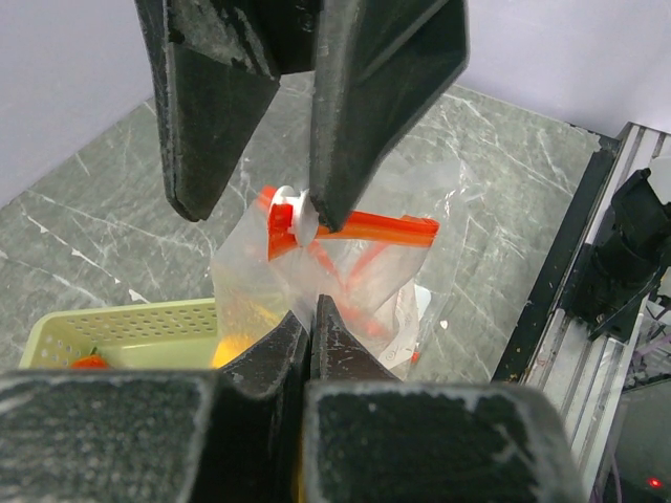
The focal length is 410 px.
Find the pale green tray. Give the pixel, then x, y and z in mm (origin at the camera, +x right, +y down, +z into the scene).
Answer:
(127, 326), at (-225, 78, 443)

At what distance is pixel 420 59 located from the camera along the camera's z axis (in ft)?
0.404

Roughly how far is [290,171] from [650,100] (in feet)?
1.837

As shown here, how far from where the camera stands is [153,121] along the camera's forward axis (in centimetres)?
69.9

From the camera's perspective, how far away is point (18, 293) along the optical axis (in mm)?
525

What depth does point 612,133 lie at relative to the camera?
0.686 metres

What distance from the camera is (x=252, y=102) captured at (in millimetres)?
143

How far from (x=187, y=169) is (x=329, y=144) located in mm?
47

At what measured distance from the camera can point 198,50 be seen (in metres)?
0.117

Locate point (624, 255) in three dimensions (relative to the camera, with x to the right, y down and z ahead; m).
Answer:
(0.326, 0.001, 0.456)

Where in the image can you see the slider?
[305, 222]

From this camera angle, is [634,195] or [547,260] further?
[547,260]

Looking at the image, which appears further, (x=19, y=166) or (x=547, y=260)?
(x=19, y=166)

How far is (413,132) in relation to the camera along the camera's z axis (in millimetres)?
665

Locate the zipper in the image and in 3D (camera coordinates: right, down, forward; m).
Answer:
[377, 222], at (0.016, -0.012, 0.156)

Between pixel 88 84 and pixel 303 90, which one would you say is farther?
pixel 303 90

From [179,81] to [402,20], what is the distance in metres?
0.061

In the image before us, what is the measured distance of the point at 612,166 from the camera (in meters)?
0.622

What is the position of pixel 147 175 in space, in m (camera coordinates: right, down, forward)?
(-0.289, -0.122, 0.631)

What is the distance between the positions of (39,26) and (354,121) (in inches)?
25.86
